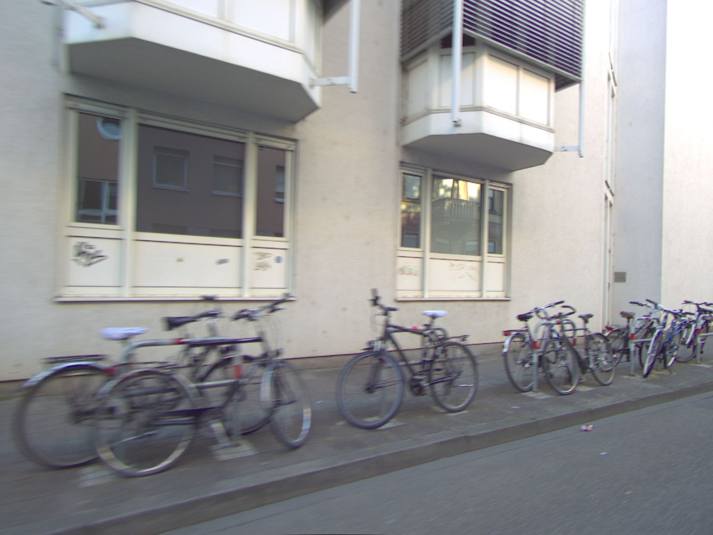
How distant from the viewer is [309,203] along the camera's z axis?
610 cm

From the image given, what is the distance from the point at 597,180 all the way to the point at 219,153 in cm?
858

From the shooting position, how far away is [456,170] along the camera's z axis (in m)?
7.81

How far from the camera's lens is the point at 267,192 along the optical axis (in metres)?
8.77

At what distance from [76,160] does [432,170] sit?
6438 mm

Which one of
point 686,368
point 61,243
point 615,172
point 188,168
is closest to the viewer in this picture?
point 61,243

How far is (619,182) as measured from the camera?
12.3 m

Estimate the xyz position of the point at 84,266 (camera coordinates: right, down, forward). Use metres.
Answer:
(-3.01, -0.01, 4.72)

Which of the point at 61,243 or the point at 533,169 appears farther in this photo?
the point at 533,169

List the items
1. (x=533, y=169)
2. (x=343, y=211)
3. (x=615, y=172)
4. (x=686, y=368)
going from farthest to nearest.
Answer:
1. (x=615, y=172)
2. (x=533, y=169)
3. (x=686, y=368)
4. (x=343, y=211)

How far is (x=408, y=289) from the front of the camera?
7.27 meters

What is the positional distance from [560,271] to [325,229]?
5.71 metres

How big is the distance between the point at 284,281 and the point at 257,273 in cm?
39

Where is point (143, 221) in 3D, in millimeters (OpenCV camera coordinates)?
(-2499, -520, 5042)

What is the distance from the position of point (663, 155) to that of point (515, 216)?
6.34 meters

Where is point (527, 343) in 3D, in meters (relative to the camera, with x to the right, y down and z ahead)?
(2.20, 0.94, 5.76)

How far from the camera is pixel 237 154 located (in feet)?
18.3

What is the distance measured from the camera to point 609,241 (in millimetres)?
12366

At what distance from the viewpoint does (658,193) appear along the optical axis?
38.8ft

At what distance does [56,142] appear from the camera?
14.9ft

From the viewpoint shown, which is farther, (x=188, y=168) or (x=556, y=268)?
(x=188, y=168)

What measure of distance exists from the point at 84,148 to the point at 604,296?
12815 mm

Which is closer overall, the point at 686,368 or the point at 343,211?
the point at 343,211
